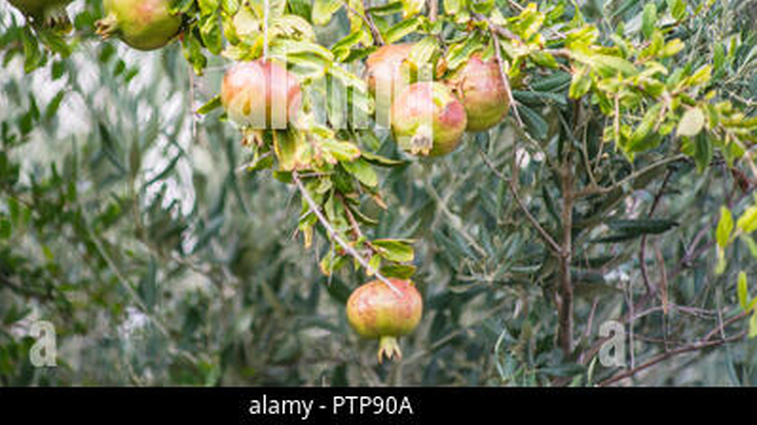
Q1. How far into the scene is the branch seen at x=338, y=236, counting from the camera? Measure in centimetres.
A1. 118 centimetres

